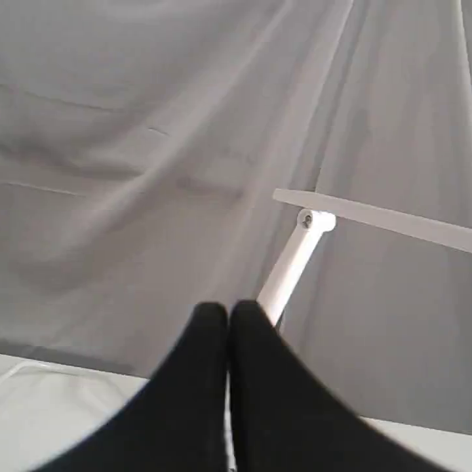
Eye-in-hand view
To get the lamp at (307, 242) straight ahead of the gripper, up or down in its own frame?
down
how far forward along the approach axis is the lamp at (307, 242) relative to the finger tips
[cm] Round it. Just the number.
37
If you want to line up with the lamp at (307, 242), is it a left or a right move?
right
